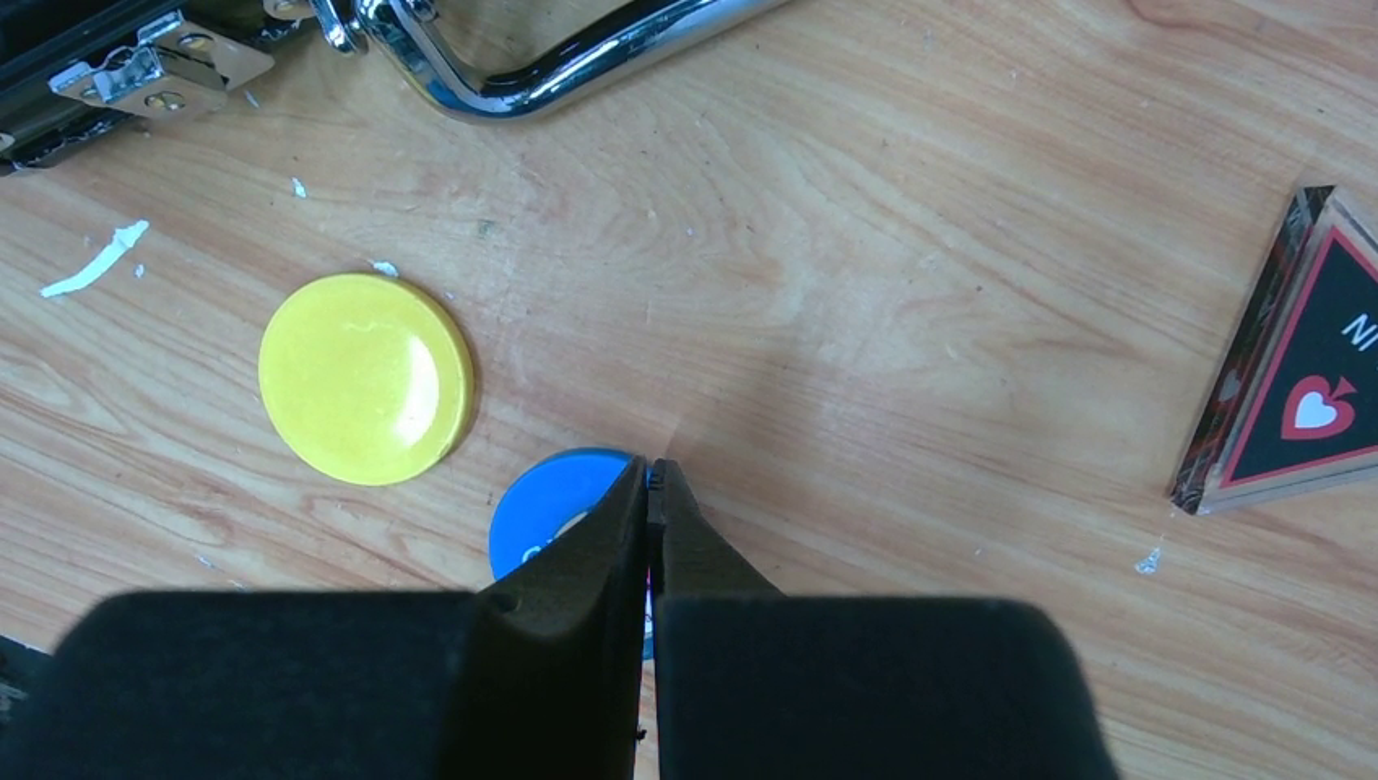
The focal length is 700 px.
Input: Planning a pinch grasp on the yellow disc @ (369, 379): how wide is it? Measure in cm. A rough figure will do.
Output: 5
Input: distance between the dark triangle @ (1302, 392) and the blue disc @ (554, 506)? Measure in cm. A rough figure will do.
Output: 16
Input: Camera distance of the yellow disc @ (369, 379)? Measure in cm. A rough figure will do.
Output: 16
